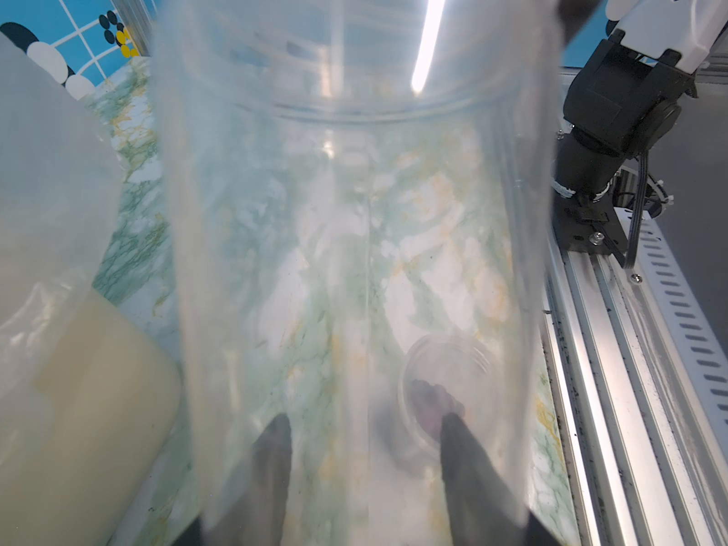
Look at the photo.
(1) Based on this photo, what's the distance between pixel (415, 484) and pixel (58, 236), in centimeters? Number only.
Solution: 10.6
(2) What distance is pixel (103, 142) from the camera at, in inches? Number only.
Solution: 3.9
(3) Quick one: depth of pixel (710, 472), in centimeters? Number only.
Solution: 23.4
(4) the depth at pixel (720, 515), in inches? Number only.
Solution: 8.7
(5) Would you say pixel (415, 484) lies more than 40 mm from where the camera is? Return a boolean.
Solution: True
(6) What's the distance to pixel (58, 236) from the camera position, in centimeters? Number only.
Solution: 7.9
